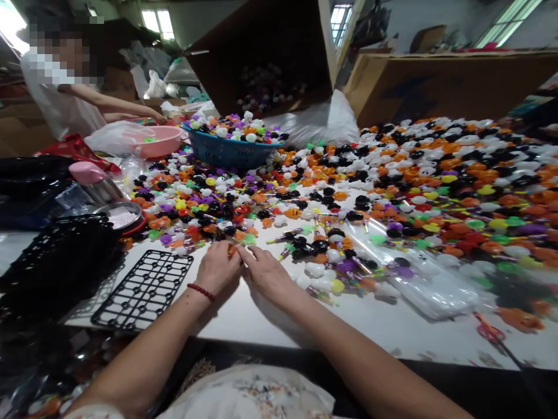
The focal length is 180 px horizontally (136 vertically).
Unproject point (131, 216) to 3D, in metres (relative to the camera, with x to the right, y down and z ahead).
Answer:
(-0.434, 0.029, 0.467)

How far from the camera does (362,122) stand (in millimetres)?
1087

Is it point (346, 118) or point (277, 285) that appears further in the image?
point (346, 118)

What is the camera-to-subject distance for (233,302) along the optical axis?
14.32 inches

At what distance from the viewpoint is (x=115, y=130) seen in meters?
0.625

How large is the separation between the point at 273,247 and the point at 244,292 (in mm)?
161

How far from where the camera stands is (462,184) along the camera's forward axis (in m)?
0.659

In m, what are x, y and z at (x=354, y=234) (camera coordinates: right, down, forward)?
(0.198, 0.092, 0.563)

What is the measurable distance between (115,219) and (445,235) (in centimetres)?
90.4

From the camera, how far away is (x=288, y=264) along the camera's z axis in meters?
0.462

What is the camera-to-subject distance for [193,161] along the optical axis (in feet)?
2.219

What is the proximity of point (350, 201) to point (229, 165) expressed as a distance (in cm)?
45.3

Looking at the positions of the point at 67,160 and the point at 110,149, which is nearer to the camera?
the point at 67,160

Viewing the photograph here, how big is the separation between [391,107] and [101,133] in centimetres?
133.1

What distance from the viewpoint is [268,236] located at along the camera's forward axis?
0.533m

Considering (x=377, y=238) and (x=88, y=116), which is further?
(x=88, y=116)

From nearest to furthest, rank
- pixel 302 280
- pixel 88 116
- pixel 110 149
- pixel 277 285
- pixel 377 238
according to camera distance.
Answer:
pixel 277 285
pixel 302 280
pixel 377 238
pixel 110 149
pixel 88 116

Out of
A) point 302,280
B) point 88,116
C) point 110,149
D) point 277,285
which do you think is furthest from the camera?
point 88,116

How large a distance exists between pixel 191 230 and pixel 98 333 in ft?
1.889

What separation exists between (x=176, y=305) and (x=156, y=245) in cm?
24.1

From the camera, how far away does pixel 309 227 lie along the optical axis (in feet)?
1.895

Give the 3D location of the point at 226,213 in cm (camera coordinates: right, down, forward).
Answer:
(-14.4, 1.6, 48.8)

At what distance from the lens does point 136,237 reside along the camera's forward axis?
1.399ft
